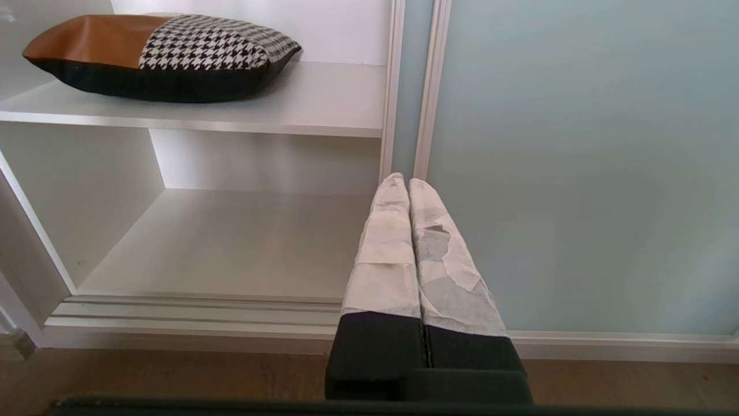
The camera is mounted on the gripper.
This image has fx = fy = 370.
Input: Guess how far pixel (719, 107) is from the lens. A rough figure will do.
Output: About 53 cm
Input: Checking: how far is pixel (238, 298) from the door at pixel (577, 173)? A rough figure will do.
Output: About 74 cm
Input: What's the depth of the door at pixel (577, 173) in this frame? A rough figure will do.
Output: About 59 cm
